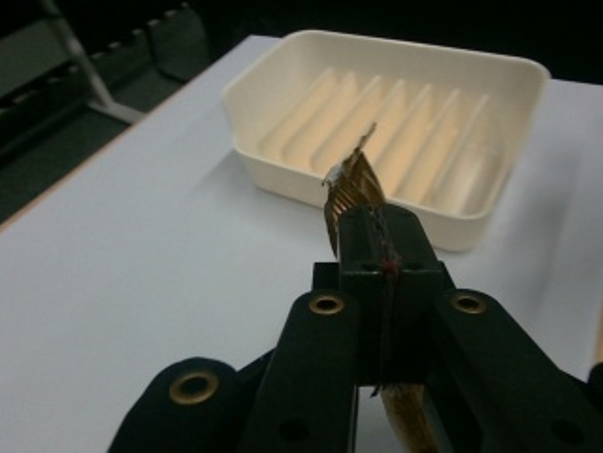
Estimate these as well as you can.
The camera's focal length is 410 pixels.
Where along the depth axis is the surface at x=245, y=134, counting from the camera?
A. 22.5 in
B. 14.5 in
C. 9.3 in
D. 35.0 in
B
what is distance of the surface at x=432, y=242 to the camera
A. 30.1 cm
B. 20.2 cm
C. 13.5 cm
A
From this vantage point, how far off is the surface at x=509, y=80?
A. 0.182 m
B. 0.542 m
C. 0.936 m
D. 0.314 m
D
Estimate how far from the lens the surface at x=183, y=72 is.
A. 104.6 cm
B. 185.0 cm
B
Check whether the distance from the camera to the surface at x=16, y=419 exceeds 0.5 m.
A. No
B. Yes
A
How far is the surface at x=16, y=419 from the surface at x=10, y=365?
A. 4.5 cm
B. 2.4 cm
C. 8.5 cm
A
